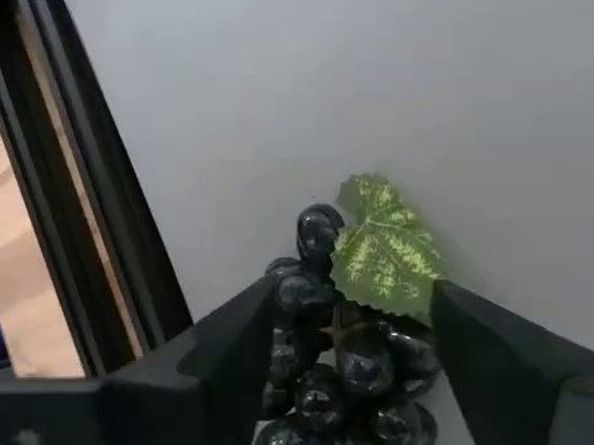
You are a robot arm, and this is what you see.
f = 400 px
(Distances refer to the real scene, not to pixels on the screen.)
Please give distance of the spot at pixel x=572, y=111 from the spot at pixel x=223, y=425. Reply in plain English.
Estimated: 124 millimeters.

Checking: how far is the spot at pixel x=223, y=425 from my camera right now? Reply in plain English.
About 67 millimeters.

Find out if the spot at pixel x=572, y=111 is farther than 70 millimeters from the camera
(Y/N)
Y

